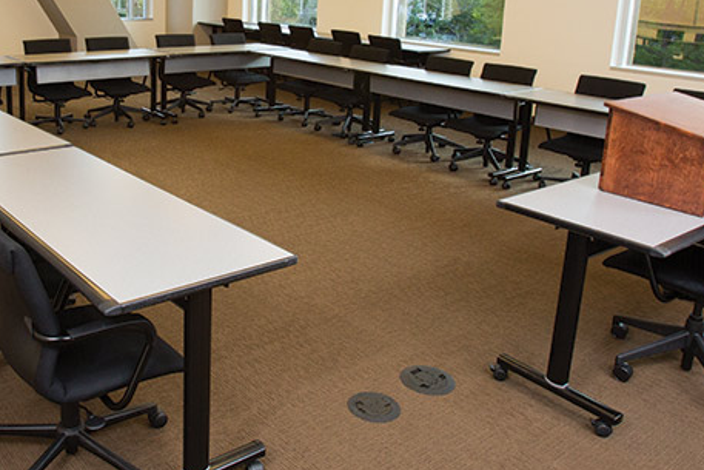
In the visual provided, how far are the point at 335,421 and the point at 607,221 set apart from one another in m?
1.30

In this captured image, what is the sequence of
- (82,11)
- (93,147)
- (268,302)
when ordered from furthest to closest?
(82,11) > (93,147) > (268,302)

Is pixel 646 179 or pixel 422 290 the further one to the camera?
pixel 422 290

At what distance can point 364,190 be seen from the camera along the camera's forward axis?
563 cm

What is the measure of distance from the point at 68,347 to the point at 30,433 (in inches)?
17.3

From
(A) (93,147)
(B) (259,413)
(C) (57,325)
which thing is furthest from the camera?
(A) (93,147)

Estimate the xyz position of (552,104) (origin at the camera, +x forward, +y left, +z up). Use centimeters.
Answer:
(556, -146, 101)

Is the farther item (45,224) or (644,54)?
(644,54)

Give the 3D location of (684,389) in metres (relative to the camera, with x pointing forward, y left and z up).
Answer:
(3.39, -1.34, -0.60)

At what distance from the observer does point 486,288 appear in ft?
13.5

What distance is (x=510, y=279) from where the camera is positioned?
427cm

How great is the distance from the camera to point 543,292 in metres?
4.15

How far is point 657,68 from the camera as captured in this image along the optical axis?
7735 millimetres

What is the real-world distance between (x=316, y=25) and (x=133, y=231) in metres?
8.67

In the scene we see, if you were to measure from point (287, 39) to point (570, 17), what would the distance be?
3419 millimetres

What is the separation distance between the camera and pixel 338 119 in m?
7.92

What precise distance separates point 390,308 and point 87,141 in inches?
160

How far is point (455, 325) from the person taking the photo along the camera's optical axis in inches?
145

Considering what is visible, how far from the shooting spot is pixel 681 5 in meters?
7.43

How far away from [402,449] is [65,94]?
17.7ft

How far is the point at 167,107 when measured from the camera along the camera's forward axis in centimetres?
802

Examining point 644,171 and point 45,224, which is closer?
point 45,224

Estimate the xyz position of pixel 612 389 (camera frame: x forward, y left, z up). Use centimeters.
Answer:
(331, -104, -61)
